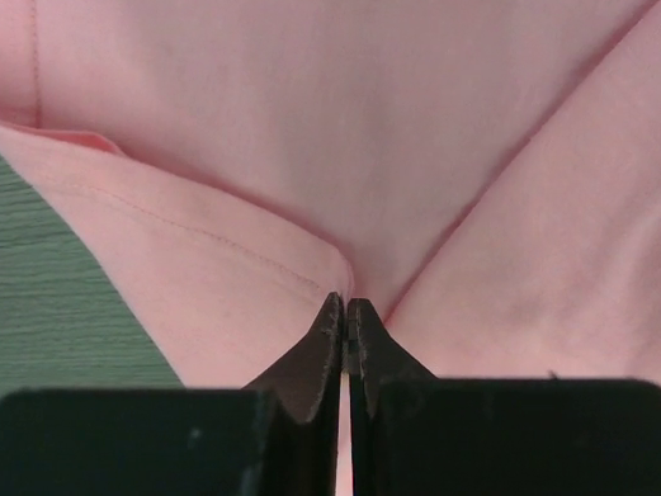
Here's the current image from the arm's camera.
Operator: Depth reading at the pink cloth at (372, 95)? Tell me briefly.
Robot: Looks like 134 mm.
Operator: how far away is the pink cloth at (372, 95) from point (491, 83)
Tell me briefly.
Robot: It comes to 31 mm.
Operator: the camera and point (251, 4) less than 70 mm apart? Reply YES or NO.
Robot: NO
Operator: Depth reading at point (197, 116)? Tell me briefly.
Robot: Looks like 150 mm.
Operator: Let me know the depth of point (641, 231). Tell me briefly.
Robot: Approximately 129 mm.
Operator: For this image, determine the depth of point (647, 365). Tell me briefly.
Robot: Close to 140 mm.
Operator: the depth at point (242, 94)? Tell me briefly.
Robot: It's about 143 mm away.
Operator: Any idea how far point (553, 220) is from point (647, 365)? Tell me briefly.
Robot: Estimated: 53 mm.
